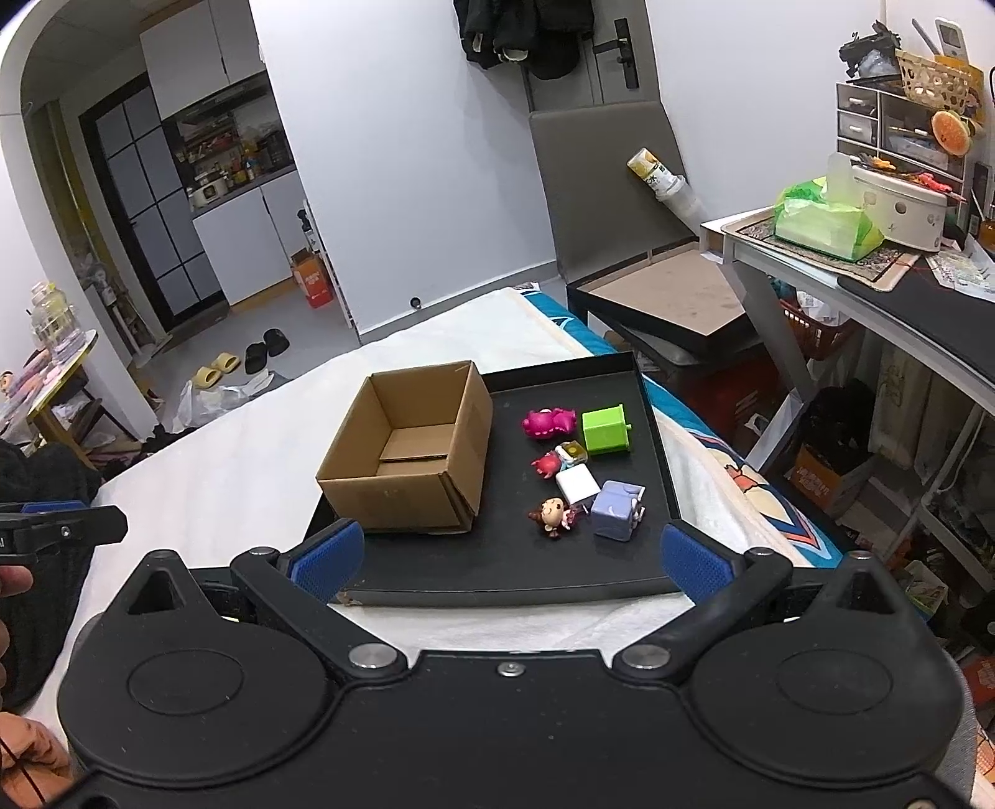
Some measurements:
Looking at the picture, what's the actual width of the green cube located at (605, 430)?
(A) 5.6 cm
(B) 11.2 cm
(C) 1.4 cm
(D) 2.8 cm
A
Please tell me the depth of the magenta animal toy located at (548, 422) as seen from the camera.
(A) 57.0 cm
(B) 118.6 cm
A
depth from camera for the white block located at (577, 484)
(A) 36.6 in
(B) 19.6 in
B
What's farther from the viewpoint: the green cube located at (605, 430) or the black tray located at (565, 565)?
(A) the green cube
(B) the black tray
A
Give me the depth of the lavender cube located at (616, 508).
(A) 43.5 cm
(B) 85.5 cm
A
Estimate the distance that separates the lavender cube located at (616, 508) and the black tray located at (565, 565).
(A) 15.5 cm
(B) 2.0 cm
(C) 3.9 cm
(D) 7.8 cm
D
